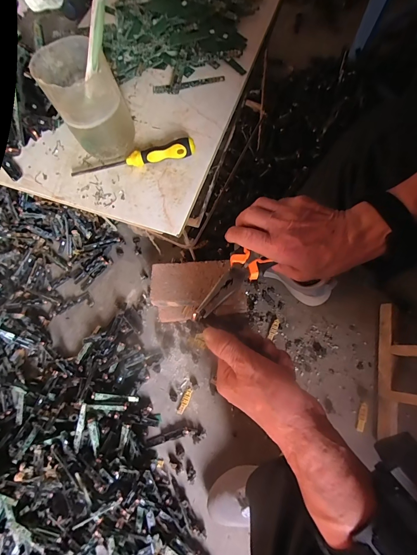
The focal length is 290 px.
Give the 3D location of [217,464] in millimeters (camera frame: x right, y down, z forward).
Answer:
(20, 414, 650)

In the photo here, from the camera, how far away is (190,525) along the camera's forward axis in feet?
1.980

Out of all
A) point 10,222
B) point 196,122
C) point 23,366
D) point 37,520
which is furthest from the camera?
point 10,222

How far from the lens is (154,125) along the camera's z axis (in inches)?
15.59

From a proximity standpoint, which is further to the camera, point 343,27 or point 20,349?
point 343,27

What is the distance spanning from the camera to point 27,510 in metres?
0.615

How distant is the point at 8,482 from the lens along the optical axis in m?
0.612

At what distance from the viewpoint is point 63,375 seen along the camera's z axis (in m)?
0.722

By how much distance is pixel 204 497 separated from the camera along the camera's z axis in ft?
2.043

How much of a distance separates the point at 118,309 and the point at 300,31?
3.198 ft

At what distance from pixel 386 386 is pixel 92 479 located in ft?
2.105

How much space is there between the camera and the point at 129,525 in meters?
0.585

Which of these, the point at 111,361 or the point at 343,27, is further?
the point at 343,27

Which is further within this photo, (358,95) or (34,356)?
(34,356)

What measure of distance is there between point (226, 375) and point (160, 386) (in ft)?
1.628

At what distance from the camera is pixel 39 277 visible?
0.805 metres

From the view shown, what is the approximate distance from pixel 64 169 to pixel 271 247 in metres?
0.288

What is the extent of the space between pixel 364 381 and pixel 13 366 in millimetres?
839

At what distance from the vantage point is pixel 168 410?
69.1cm

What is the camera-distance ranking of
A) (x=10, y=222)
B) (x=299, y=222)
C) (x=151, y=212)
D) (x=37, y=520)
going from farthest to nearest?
1. (x=10, y=222)
2. (x=37, y=520)
3. (x=151, y=212)
4. (x=299, y=222)

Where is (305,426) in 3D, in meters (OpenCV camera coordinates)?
(0.070, 0.108, 0.213)

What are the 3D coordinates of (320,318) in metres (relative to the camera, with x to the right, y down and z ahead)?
(0.272, 0.101, 0.717)

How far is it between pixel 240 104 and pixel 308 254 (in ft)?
0.807
